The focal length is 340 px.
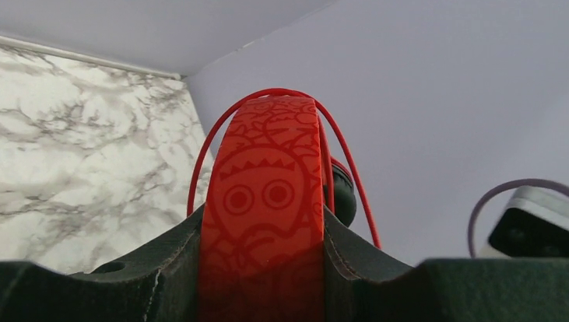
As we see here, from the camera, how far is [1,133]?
1.245 ft

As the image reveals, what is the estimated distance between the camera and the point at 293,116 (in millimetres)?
122

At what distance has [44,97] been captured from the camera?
444 millimetres

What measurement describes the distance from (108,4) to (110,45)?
0.385 ft

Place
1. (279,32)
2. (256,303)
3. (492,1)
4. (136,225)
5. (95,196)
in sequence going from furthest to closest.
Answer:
(279,32), (492,1), (136,225), (95,196), (256,303)

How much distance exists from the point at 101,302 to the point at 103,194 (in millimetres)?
491

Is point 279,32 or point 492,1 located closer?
point 492,1

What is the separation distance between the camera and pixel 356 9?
2.259ft

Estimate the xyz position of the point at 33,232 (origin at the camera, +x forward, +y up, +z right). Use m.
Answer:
(0.375, -0.081, -0.284)

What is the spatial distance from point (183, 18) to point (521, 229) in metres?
0.555

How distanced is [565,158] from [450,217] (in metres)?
0.217

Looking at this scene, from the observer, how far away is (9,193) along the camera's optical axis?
366 millimetres

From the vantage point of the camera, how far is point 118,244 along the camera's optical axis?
1.552 feet

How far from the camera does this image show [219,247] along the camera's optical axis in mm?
97

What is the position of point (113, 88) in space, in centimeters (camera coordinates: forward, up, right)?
(56.7, 12.4, -29.2)

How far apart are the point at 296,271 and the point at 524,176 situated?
68.3 cm

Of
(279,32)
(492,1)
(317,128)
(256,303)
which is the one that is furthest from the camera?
(279,32)

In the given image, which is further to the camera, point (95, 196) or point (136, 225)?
point (136, 225)

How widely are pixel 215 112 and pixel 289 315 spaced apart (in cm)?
76.5

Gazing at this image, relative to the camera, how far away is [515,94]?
608 millimetres

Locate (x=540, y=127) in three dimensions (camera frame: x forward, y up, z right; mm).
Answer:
(600, 59, 457)

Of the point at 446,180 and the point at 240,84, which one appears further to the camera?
the point at 240,84

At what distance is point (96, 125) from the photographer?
20.07 inches
